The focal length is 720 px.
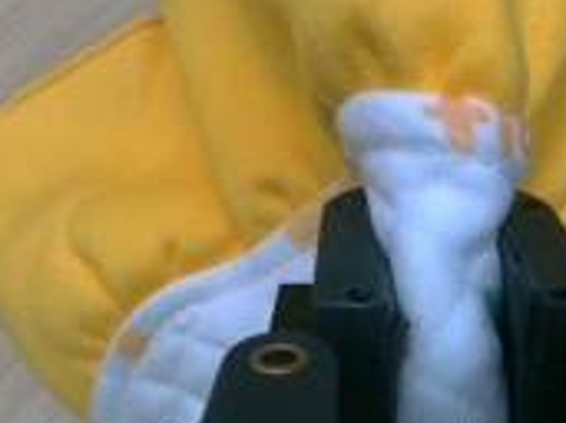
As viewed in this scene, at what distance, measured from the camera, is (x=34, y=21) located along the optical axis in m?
0.25

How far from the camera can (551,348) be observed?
0.07 m

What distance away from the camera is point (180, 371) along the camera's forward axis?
4.77 inches

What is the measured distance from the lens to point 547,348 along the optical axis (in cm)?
7.5

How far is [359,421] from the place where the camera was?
0.08 meters

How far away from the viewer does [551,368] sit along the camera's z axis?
0.247 ft

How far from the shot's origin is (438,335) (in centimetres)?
8.1

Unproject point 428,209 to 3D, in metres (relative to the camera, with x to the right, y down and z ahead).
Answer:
(0.017, 0.000, 0.082)

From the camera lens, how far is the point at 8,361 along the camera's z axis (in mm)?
210

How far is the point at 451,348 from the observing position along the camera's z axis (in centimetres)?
8.0
